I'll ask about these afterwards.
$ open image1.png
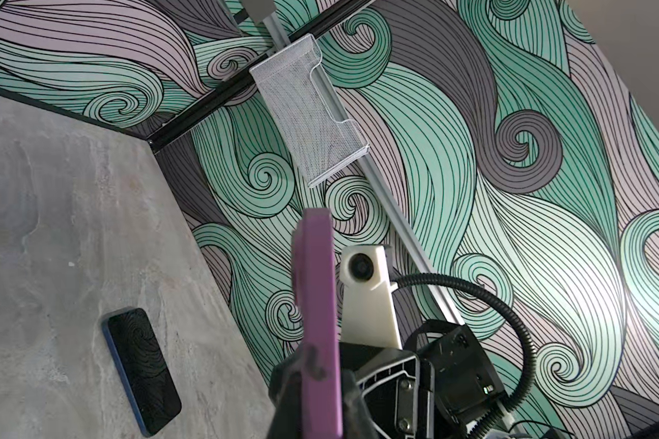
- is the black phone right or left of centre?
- Left
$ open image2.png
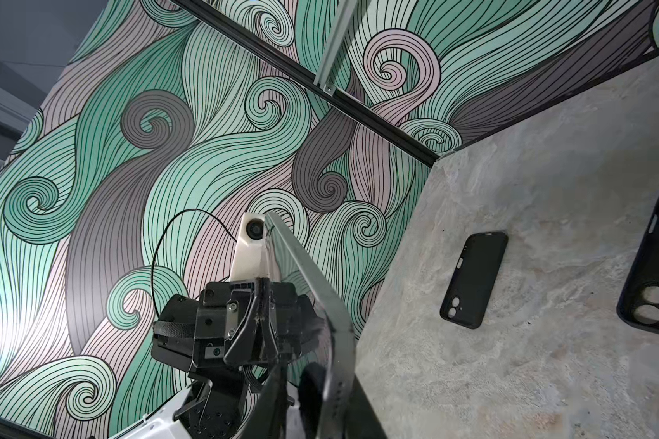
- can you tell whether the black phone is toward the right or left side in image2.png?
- Right
